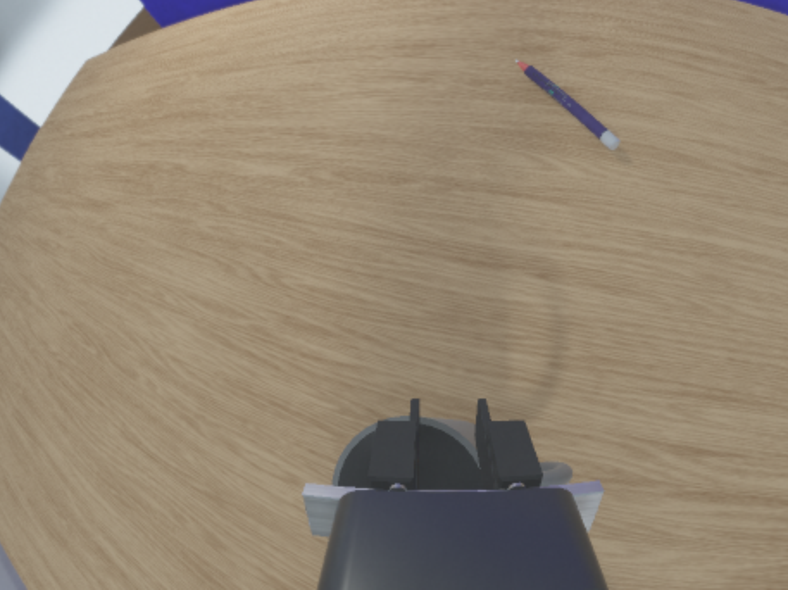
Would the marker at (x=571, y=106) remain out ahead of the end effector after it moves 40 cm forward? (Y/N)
N.
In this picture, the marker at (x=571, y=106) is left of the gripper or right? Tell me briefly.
The marker at (x=571, y=106) lies to the gripper's right.
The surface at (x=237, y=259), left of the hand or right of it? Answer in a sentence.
To bring the tool in line with the surface at (x=237, y=259), nudge it left.
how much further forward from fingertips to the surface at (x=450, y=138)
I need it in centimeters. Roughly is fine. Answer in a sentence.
Depth-wise, along the approach, the surface at (x=450, y=138) lies in front of the fingers by 22 cm.
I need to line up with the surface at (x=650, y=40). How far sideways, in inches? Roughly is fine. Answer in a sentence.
Taken left-right from the claw, the surface at (x=650, y=40) is located 9 in to the right.
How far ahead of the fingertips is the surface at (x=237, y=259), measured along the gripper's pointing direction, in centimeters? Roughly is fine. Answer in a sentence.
The fingertips would draw level with the surface at (x=237, y=259) after a forward move of 20 cm.
